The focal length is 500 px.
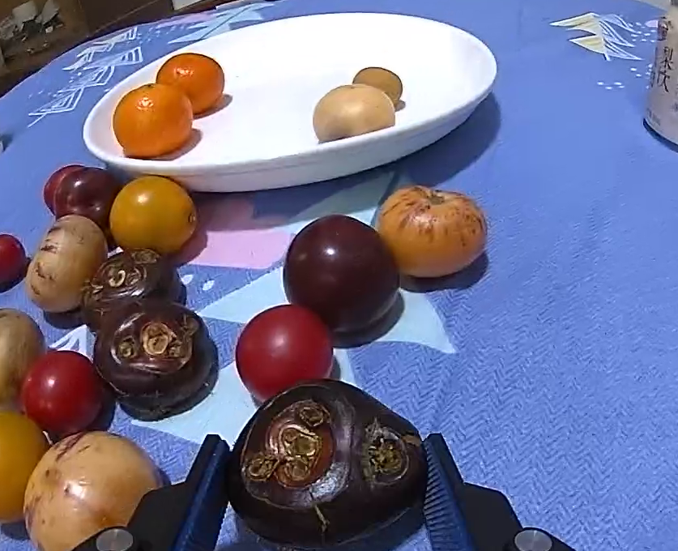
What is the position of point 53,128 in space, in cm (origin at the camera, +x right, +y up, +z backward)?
(-26.0, 14.1, -39.2)

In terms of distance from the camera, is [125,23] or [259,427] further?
[125,23]

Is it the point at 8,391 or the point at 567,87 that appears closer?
the point at 8,391

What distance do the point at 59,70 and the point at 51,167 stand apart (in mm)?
349

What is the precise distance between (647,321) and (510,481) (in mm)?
86

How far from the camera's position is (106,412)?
0.161 metres

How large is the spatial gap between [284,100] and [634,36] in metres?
0.359

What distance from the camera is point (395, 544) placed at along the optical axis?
0.118 meters

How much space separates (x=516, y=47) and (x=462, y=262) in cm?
29.8

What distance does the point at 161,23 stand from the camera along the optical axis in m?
0.619

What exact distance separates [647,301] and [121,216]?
0.218 m

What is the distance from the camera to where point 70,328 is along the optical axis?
7.75 inches

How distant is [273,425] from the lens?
11.2 centimetres

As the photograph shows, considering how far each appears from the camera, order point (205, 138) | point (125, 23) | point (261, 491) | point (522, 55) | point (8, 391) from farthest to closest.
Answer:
point (125, 23) → point (522, 55) → point (205, 138) → point (8, 391) → point (261, 491)

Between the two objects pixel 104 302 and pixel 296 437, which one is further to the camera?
pixel 104 302

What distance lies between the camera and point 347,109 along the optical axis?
0.231m

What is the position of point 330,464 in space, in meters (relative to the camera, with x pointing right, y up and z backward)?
(-0.002, -0.041, -0.104)

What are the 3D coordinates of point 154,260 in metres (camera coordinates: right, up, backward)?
(-0.074, 0.007, -0.191)

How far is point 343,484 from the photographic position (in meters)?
0.102

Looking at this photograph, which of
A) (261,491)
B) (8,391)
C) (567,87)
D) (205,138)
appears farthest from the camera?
(567,87)

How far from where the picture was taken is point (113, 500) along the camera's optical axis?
0.348ft

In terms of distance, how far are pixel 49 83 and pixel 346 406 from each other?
0.619 m

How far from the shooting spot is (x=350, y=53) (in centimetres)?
36.1
